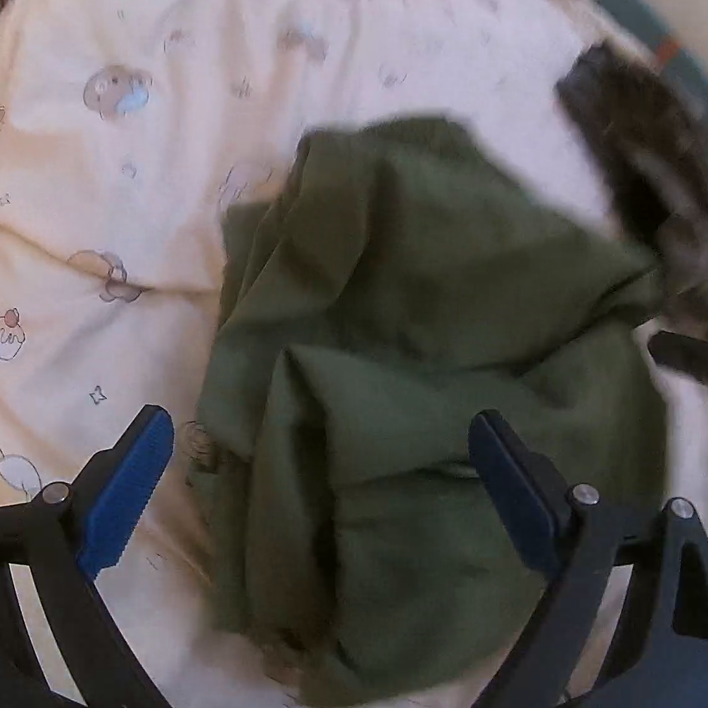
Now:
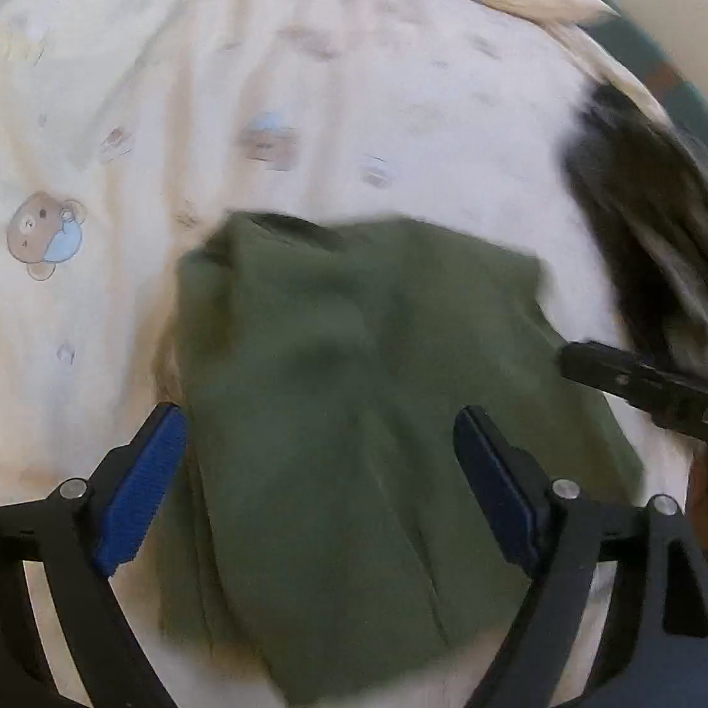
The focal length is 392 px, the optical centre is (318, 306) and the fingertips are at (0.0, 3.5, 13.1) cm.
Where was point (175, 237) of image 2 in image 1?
[229, 104]
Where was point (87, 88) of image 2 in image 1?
[152, 0]
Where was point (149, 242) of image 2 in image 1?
[206, 107]
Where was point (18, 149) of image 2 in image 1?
[97, 33]
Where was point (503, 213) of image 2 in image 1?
[506, 122]
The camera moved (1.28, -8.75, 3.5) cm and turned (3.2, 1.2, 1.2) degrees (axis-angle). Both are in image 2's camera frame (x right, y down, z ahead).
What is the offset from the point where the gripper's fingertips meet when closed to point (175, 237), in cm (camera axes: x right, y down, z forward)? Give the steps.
In image 1: (229, 104)
Lens distortion: too large to triangulate
Depth by eye ≈ 20.8 cm
Right of the camera ≈ -8.0 cm
Down from the camera ≈ -3.8 cm
From the fingertips = (right, down, depth) - fingertips = (-8.0, -3.8, 20.8) - (0.0, 3.5, 13.1) = (-8.0, -7.3, 7.7) cm
Between the fingers? no
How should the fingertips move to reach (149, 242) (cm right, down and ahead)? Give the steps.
In image 1: (206, 107)
Lens distortion: too large to triangulate
Depth by eye ≈ 20.1 cm
Right of the camera ≈ -9.4 cm
Down from the camera ≈ -3.5 cm
From the fingertips = (right, down, depth) - fingertips = (-9.4, -3.5, 20.1) - (0.0, 3.5, 13.1) = (-9.4, -7.0, 7.0) cm
Between the fingers? no
